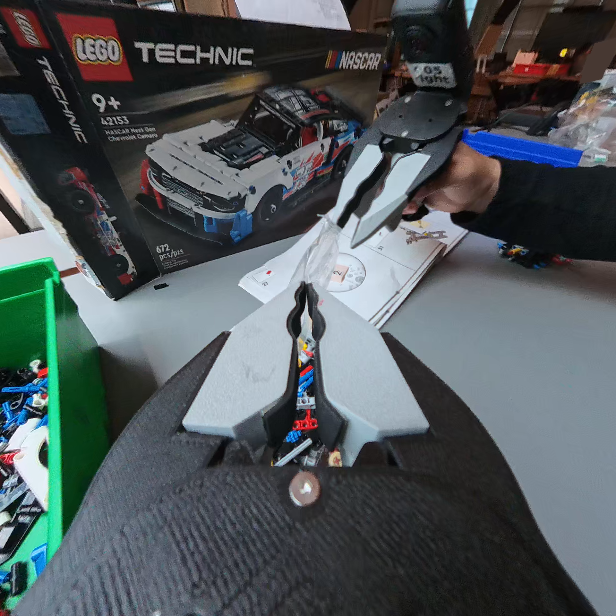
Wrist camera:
Query: what is distance between pixel (571, 168) and pixel (141, 246)
[centimetres]
Result: 51.4 cm
Query: the depth at pixel (480, 609)? [centimetres]
Result: 3.7 cm
Query: the camera and pixel (326, 151) less than 30 cm apart? (Y/N)
Result: N
